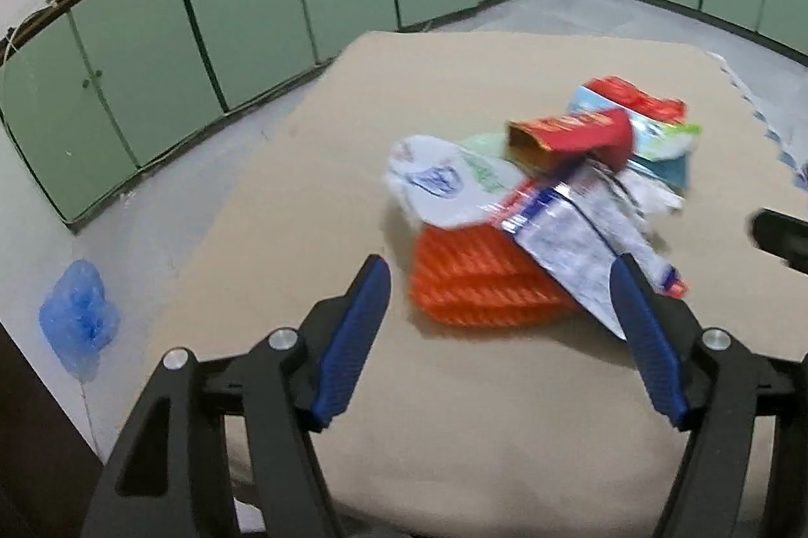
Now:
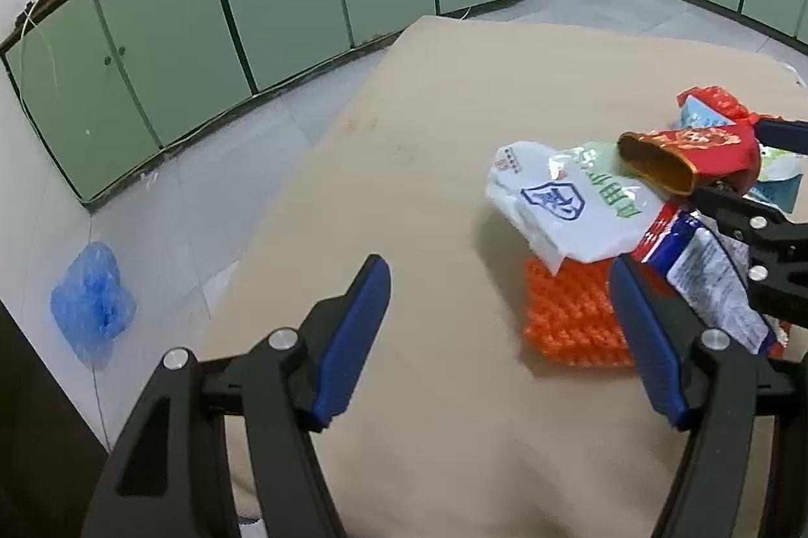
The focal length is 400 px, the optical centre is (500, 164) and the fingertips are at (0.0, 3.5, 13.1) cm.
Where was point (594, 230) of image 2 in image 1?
[463, 204]
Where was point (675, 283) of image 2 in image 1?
[527, 247]
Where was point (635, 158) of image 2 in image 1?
[516, 144]
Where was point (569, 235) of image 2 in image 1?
[441, 209]
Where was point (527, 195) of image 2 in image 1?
[410, 178]
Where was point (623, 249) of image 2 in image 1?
[483, 219]
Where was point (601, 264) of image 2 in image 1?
[463, 233]
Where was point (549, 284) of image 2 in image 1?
[425, 252]
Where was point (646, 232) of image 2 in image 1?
[507, 204]
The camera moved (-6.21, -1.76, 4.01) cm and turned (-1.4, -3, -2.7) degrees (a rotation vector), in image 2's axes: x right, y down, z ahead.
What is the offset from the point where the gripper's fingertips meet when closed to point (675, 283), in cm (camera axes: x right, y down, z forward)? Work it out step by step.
Same point in image 1: (527, 247)
Lens distortion: too large to triangulate
Estimated depth ≈ 17.9 cm
Right of the camera ≈ 8.7 cm
Down from the camera ≈ 5.9 cm
From the fingertips = (right, down, depth) - fingertips = (8.7, 5.9, 17.9) - (0.0, 3.5, 13.1) = (8.7, 2.4, 4.8) cm
If I closed now, would that point be between the fingertips? no
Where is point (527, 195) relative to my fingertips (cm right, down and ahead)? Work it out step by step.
Same point in image 1: (410, 178)
Lens distortion: small
With the camera's turn undone = (410, 178) rotated by (1.4, 3, 2.7) degrees = (431, 164)
Shift in x = 431 - 527 = -96 px
Pixels from centre = 431 - 500 = -69 px
Depth = (focal length * move right - pixels from centre * move ahead) / shift = (400 * (-6.21) - (-69) * 4.01) / (-96) = (-2484 - (-276.69)) / (-96) = -2207.31 / (-96) = 23.0 cm
Right of the camera = (x - centre x) * depth / focal length = (527 - 500) * 23.0 / 400 = 1.6 cm
Down from the camera = (y - centre y) * depth / focal length = (195 - 164) * 23.0 / 400 = 1.8 cm
From the fingertips = (right, down, depth) - fingertips = (1.6, 1.8, 23.0) - (0.0, 3.5, 13.1) = (1.6, -1.7, 9.9) cm
If I closed now, would that point be between the fingertips? no
